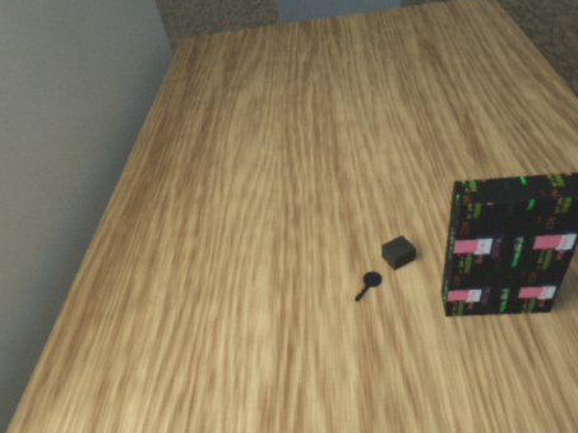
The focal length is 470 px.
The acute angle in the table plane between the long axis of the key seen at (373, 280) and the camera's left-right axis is 61°.
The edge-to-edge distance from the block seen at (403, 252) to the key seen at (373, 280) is 2.2 centimetres.
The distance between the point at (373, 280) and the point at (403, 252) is 5.9 centimetres.
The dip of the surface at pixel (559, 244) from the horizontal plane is 90°.
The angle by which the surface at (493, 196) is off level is 1°.
